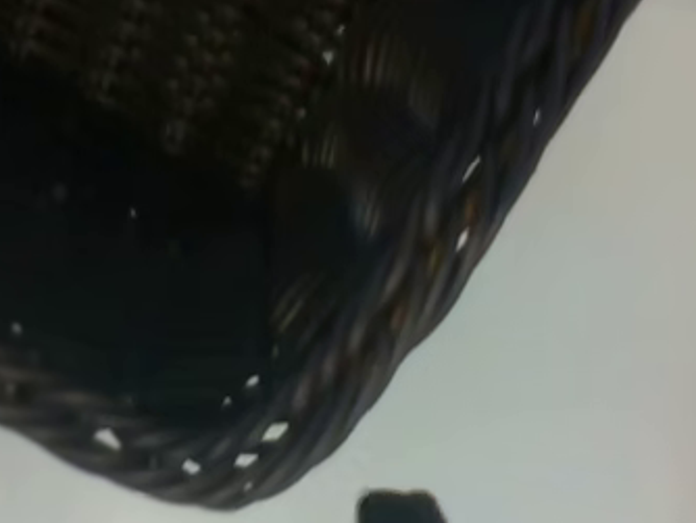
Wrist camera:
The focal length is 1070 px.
Q1. How far away from the viewer does the surface at (x=665, y=40) sit? Answer in a sentence.
A1. From the viewpoint of this photo, the surface at (x=665, y=40) is 12.8 inches away.

Q2. If you measured straight from the surface at (x=665, y=40) to the surface at (x=657, y=69) with a ruler, what would you get? Answer in a sentence.
A2. The surface at (x=665, y=40) and the surface at (x=657, y=69) sit about 0.3 inches from each other.

Q3. Measure the surface at (x=580, y=411) to the surface at (x=680, y=184), straight line. Answer in a sentence.
A3. The straight-line distance between the surface at (x=580, y=411) and the surface at (x=680, y=184) is 2.9 inches.

Q4. Any idea how far the surface at (x=471, y=413) is from the surface at (x=647, y=503)? Answer in a sentence.
A4. In the real scene, the surface at (x=471, y=413) and the surface at (x=647, y=503) are separated by 2.3 inches, point to point.

Q5. depth of the surface at (x=471, y=413)
Answer in a sentence.
A5. The distance between the lens and the surface at (x=471, y=413) is 12.8 inches.

Q6. What's the camera depth reading for the surface at (x=486, y=478)? Answer in a sentence.
A6. From the lens, the surface at (x=486, y=478) is about 12.9 inches away.

Q7. i need the depth for the surface at (x=680, y=184)
Answer in a sentence.
A7. The distance from the camera to the surface at (x=680, y=184) is 12.9 inches.

